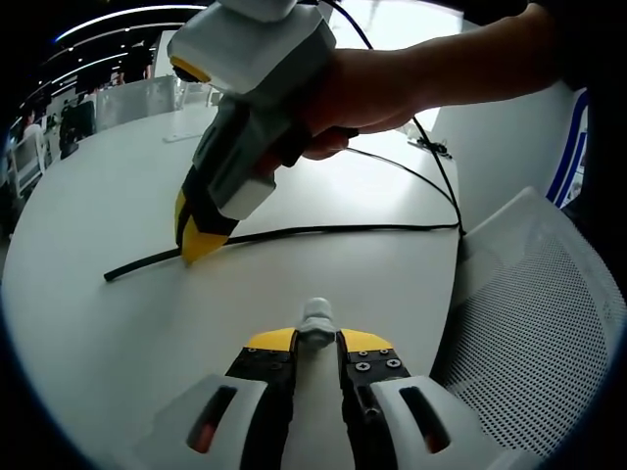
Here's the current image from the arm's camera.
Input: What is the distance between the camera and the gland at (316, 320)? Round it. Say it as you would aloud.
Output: Twelve centimetres.
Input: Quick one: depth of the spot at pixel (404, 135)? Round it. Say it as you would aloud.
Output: One hundred fifty centimetres.
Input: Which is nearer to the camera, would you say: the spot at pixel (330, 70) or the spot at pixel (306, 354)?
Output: The spot at pixel (330, 70).
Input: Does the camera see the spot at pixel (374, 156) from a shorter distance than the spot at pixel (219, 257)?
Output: Nope.
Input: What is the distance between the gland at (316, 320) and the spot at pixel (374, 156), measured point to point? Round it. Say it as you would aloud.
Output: Fifty-four centimetres.
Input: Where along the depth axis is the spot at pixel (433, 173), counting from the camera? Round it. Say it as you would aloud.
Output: Sixty-three centimetres.
